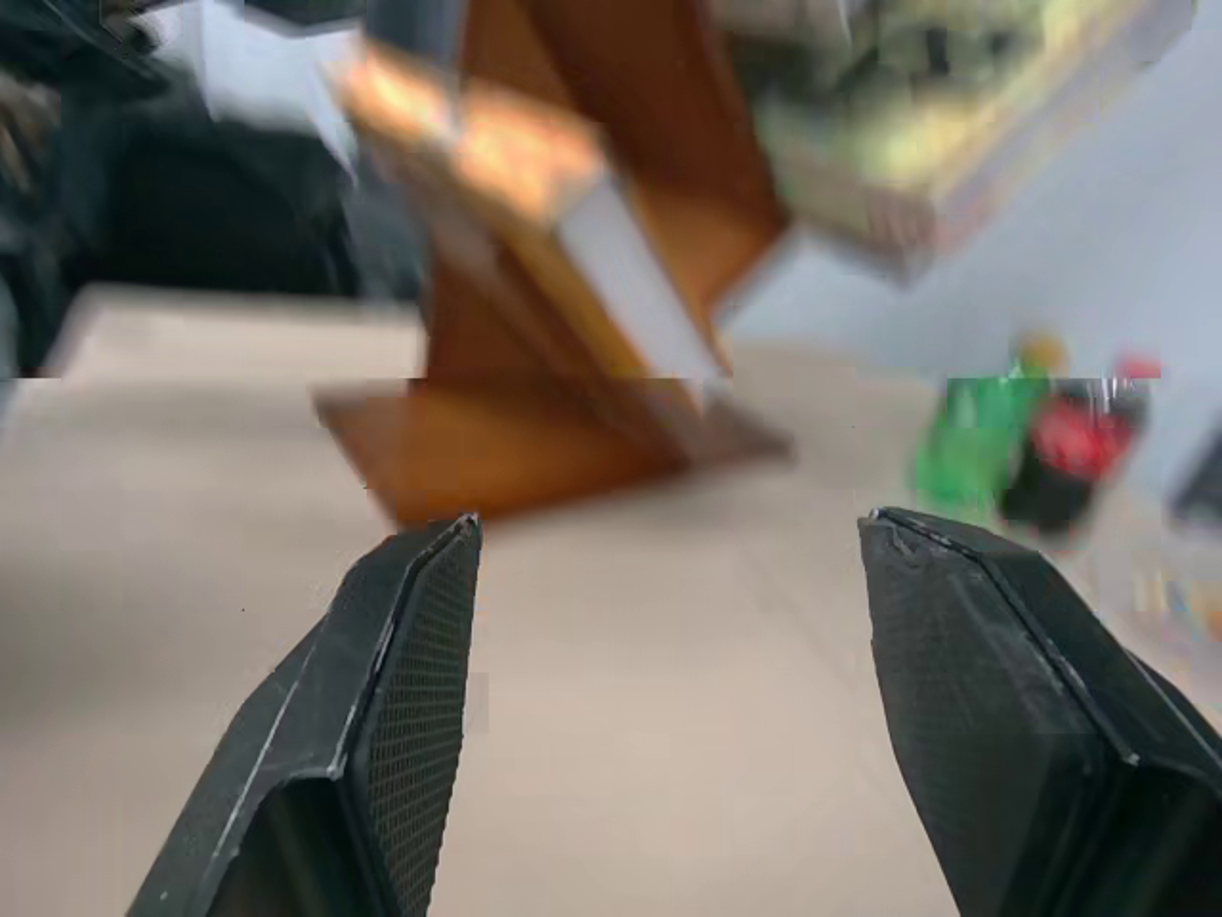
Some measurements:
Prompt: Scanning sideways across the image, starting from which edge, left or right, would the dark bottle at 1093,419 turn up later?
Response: left

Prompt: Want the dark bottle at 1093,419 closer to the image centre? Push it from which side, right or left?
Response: right

